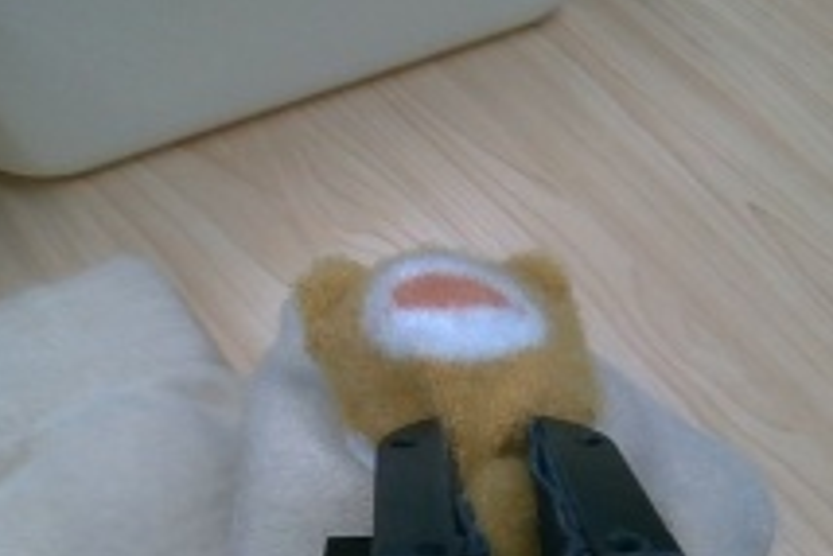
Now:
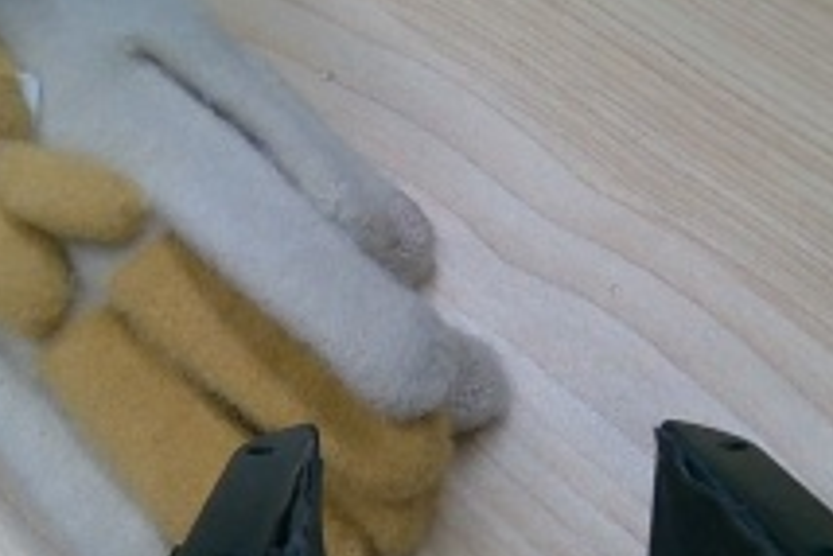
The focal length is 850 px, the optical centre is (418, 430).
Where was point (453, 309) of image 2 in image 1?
out of view
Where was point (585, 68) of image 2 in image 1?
hidden
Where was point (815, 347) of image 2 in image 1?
out of view
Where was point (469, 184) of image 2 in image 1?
out of view
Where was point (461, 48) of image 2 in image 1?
hidden
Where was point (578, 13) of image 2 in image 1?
hidden
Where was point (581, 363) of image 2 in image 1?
out of view
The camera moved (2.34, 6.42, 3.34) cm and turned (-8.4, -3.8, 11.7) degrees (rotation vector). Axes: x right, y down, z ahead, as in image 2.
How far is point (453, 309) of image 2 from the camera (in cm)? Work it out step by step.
Match in image 1: out of view, so can't triangulate
Depth by eye ≈ 17.9 cm
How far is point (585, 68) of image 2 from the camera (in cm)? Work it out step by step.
Match in image 1: hidden, so can't triangulate
Depth by eye ≈ 20.5 cm
